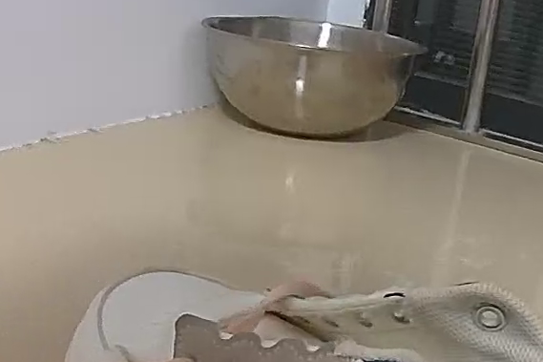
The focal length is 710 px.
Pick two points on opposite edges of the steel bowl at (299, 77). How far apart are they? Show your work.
Actual size: about 18.7 cm
Opposite edges: (209, 66), (403, 89)
Apparent size = sqrt((403 - 209)^2 + (89 - 66)^2) = 195 px
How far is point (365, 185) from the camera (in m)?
0.559
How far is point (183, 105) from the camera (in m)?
0.695
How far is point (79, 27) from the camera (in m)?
0.540
